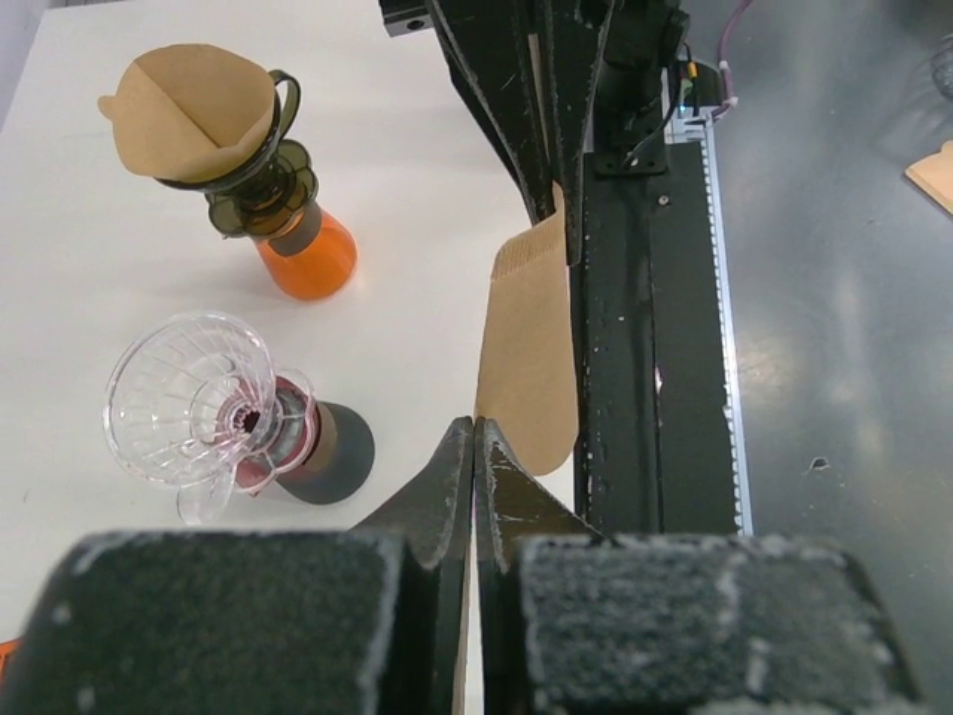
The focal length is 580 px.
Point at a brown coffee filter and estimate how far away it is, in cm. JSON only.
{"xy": [189, 110], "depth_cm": 42.2}
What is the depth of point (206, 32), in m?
0.730
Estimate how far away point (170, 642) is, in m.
0.031
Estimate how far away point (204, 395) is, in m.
0.390
